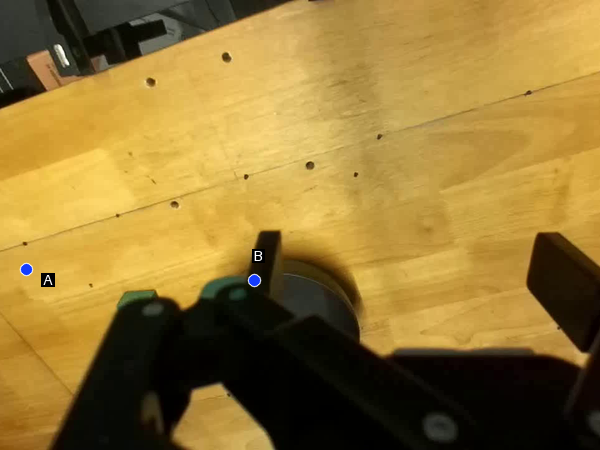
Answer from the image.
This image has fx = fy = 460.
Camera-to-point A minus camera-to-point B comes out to 407 mm.
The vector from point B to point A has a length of 503 mm.
